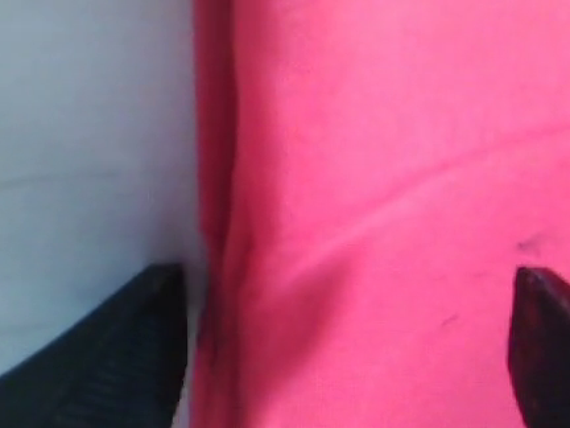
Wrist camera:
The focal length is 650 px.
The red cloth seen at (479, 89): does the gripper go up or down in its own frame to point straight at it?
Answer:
You'd move up.
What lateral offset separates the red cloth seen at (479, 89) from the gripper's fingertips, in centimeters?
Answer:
Should be 2.9 centimeters right.
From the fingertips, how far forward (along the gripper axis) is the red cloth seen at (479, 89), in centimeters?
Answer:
Still 4.1 centimeters.
